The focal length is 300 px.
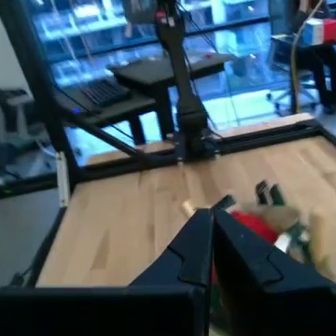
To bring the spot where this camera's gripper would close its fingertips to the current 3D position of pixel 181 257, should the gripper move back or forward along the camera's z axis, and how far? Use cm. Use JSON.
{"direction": "back", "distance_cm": 3.9}

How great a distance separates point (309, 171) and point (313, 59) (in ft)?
7.921

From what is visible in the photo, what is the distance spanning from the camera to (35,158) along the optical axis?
266.0 centimetres

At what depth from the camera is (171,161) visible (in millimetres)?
884

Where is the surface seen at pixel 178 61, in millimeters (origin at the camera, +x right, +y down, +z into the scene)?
(30, -288, 823)

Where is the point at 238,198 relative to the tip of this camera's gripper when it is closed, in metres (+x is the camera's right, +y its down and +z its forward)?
(0.147, 0.052, 0.584)

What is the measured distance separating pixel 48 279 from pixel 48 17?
3.403 meters

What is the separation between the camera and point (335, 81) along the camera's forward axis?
2.859 meters

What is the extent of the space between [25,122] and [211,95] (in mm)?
2033

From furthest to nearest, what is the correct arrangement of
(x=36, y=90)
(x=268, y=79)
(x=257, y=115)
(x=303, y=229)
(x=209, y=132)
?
(x=268, y=79), (x=257, y=115), (x=209, y=132), (x=36, y=90), (x=303, y=229)

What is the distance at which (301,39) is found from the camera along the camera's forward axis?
236.7 centimetres

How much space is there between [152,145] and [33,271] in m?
0.544

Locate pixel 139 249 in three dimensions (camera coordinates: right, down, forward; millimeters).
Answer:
(-56, 164, 611)

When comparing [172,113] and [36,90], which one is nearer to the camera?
[36,90]

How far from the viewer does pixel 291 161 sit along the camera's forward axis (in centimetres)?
78.0

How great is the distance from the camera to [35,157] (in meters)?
2.658

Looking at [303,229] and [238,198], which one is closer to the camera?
[303,229]

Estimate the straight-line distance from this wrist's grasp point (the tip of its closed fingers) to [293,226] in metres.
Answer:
0.318

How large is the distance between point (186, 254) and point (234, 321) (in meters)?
0.024

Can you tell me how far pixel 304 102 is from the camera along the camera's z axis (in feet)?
10.396

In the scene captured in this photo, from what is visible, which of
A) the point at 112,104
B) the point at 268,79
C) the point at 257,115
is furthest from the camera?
the point at 268,79

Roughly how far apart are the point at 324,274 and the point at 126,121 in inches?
40.57

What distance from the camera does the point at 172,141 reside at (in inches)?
39.81

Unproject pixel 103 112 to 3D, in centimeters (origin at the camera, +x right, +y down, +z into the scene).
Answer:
(-26.3, -23.0, 127.5)

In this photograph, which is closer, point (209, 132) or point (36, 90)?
point (36, 90)

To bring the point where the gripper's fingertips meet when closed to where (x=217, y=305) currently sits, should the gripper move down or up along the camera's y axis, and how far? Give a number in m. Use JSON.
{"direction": "down", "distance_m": 0.135}

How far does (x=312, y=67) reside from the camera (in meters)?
2.789
